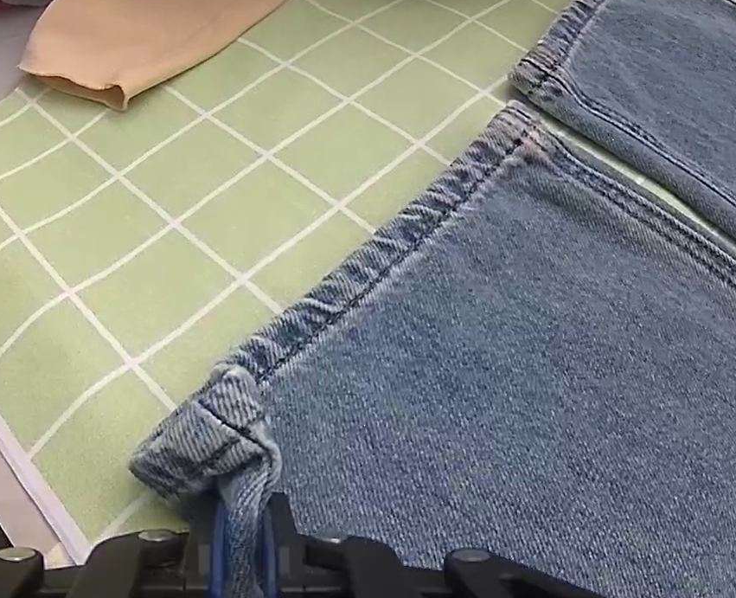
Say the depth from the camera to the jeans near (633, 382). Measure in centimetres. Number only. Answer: 20.9
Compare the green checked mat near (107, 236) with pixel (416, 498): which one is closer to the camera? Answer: pixel (416, 498)
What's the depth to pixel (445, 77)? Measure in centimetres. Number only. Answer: 29.0
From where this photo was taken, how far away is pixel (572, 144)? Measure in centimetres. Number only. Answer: 27.1
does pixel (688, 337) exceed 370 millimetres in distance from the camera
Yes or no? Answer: No
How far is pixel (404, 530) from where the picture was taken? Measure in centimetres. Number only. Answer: 17.6
